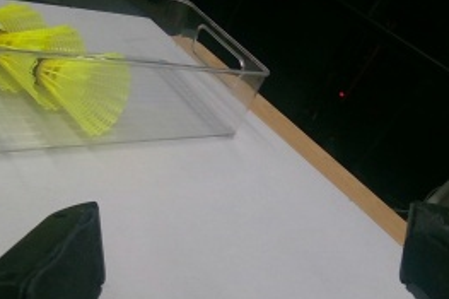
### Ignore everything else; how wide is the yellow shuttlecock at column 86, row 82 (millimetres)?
About 52 mm.

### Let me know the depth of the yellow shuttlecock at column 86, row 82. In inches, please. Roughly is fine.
About 10 in.

